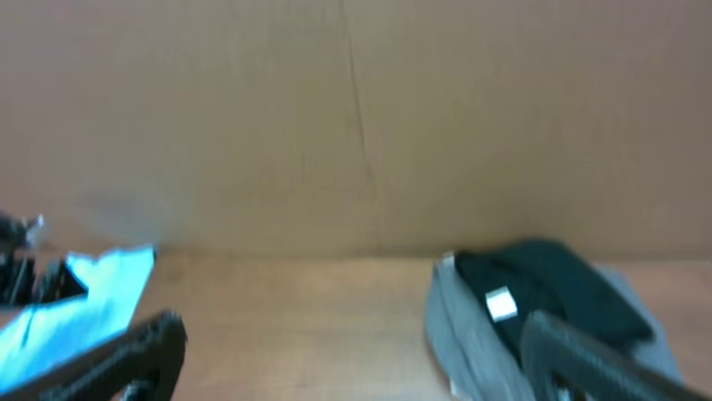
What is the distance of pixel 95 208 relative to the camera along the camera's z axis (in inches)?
29.41

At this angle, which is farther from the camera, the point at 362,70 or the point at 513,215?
the point at 513,215

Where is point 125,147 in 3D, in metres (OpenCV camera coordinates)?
(-0.385, -0.087, 0.606)

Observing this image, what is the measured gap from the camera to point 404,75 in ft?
1.535

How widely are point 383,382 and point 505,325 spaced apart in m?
0.206

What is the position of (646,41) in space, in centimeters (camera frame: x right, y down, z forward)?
(33.7, -18.0, 40.9)

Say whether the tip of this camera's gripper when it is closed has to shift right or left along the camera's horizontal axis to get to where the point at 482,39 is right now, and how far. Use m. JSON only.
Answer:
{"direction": "right", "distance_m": 0.154}

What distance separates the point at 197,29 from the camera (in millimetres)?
449

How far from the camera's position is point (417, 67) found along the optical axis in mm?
458

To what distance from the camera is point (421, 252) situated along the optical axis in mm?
719

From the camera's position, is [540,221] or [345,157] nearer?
[345,157]

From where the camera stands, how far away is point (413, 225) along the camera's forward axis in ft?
2.189

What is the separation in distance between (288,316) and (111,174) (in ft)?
1.374

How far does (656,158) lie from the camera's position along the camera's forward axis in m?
0.512

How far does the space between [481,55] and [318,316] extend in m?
0.493

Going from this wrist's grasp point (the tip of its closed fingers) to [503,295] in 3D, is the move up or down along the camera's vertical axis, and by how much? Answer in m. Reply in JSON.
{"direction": "down", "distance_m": 0.099}

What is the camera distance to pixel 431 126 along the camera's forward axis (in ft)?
1.694

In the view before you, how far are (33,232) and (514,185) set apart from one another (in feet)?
2.366

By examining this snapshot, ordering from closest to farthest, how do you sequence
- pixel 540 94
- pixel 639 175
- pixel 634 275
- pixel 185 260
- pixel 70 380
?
pixel 70 380
pixel 540 94
pixel 639 175
pixel 634 275
pixel 185 260

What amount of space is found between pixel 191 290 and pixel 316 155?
16.18 inches

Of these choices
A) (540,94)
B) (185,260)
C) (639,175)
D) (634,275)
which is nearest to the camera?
(540,94)

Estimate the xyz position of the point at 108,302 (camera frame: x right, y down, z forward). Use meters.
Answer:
(-0.505, 0.214, 0.739)

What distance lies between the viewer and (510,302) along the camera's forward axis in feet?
1.615

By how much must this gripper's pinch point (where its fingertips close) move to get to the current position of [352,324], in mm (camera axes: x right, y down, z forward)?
(-1, 184, 534)

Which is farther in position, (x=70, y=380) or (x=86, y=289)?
(x=86, y=289)

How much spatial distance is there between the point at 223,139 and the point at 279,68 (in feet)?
0.539

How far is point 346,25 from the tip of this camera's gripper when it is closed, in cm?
41.4
